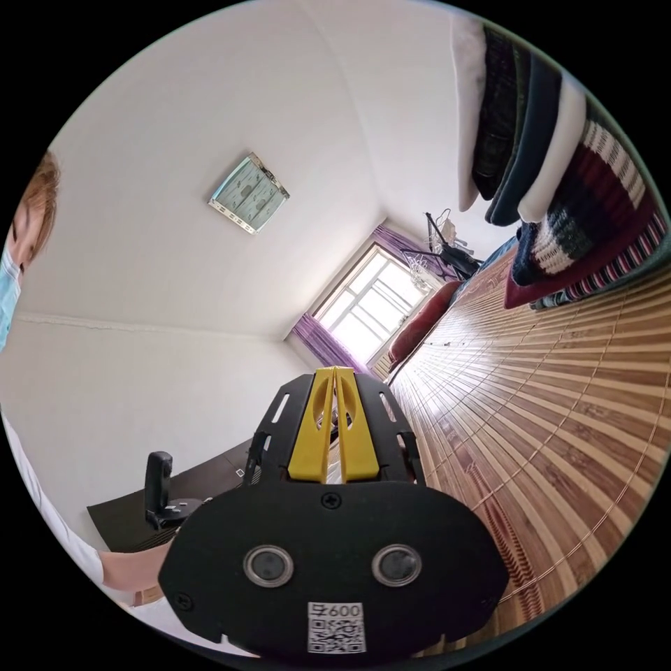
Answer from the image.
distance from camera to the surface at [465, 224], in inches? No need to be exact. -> 87
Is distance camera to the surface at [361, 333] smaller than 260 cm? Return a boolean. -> False
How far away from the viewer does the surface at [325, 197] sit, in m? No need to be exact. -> 2.49
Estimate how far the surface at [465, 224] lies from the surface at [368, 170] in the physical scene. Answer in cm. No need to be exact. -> 180
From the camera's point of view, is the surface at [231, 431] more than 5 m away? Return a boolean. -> False
